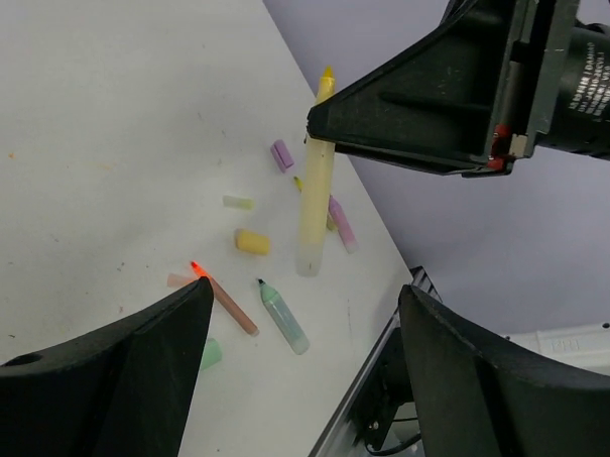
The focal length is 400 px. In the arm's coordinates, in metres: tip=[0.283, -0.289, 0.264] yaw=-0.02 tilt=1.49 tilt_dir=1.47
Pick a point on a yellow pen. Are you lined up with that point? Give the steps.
Yellow pen: at (319, 166)
Where the gripper would land if it went straight down: (69, 388)
Gap right in the picture: about 0.007 m
Gap up in the picture: about 0.069 m
Picture right, in the arm's axes = (cos(yaw), sin(yaw)) = (cos(-0.02), sin(-0.02)) = (1.000, -0.020)
Picture up, in the arm's axes = (-sin(yaw), cos(yaw)) = (0.020, 1.000)
Move = gap right * picture right + gap up * picture up = 0.007 * (1.000, -0.020) + 0.069 * (0.020, 1.000) = (0.008, 0.069) m
New position = tip + move = (0.283, -0.289) + (0.008, 0.069) = (0.291, -0.220) m
Distance to move = sqrt(0.008^2 + 0.069^2) = 0.069 m
Lined up (within 0.02 m)? 0.069 >= 0.02, so no
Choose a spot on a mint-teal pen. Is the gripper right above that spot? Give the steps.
Mint-teal pen: at (274, 303)
Where the gripper would land if it went straight down: (69, 388)
Gap right in the picture: about 0.178 m
Gap up in the picture: about 0.130 m
Picture right, in the arm's axes = (cos(yaw), sin(yaw)) = (cos(-0.02), sin(-0.02)) = (1.000, -0.020)
Picture up, in the arm's axes = (-sin(yaw), cos(yaw)) = (0.020, 1.000)
Move = gap right * picture right + gap up * picture up = 0.178 * (1.000, -0.020) + 0.130 * (0.020, 1.000) = (0.181, 0.126) m
New position = tip + move = (0.283, -0.289) + (0.181, 0.126) = (0.464, -0.163) m
Distance to move = sqrt(0.181^2 + 0.126^2) = 0.221 m
Lined up (within 0.02 m)? 0.221 >= 0.02, so no
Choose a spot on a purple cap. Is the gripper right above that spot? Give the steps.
Purple cap: at (283, 158)
Where the gripper would land if it went straight down: (69, 388)
Gap right in the picture: about 0.160 m
Gap up in the picture: about 0.341 m
Picture right, in the arm's axes = (cos(yaw), sin(yaw)) = (cos(-0.02), sin(-0.02)) = (1.000, -0.020)
Picture up, in the arm's axes = (-sin(yaw), cos(yaw)) = (0.020, 1.000)
Move = gap right * picture right + gap up * picture up = 0.160 * (1.000, -0.020) + 0.341 * (0.020, 1.000) = (0.167, 0.338) m
New position = tip + move = (0.283, -0.289) + (0.167, 0.338) = (0.450, 0.049) m
Distance to move = sqrt(0.167^2 + 0.338^2) = 0.377 m
Lined up (within 0.02 m)? 0.377 >= 0.02, so no
